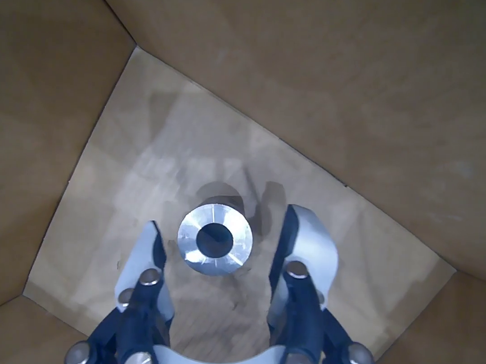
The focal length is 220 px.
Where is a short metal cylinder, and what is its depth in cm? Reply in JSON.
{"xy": [214, 235], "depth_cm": 11.7}
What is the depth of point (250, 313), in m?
0.17
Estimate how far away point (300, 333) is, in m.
0.07
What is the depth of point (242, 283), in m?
0.17
